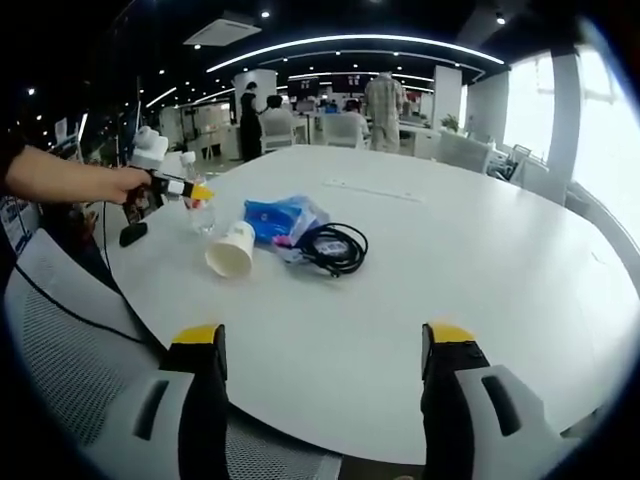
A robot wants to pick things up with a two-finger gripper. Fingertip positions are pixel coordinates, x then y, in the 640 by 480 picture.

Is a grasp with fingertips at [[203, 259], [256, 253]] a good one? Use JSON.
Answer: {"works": true}

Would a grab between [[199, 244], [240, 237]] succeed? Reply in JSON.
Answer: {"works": false, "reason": "finger_hits_object"}

